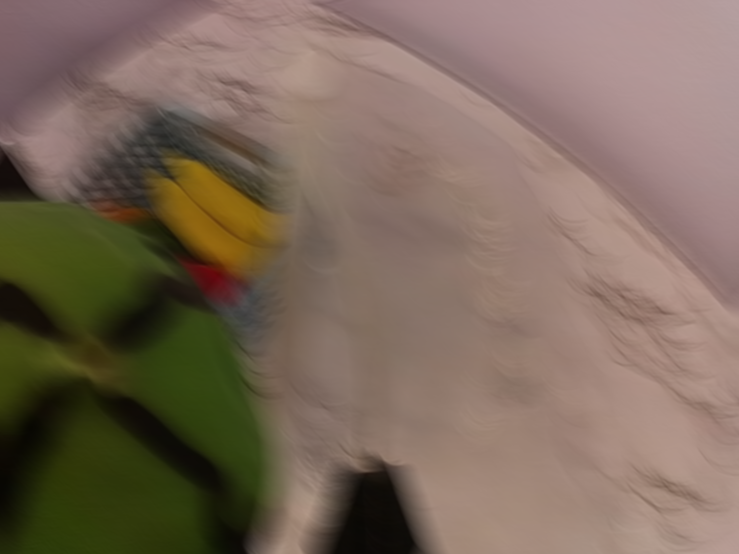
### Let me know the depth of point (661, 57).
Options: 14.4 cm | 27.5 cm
27.5 cm

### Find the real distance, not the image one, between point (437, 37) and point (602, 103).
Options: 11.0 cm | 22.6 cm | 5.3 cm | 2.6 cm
22.6 cm

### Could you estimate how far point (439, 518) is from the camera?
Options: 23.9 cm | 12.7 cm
23.9 cm

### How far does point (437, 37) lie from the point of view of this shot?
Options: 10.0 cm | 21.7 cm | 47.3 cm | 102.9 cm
47.3 cm

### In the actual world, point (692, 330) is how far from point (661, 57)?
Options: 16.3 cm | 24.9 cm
24.9 cm

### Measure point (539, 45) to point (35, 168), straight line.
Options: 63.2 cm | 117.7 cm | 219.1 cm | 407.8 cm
63.2 cm

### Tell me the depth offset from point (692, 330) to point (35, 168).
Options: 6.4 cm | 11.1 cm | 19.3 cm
11.1 cm

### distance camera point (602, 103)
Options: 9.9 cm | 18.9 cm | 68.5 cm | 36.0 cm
36.0 cm

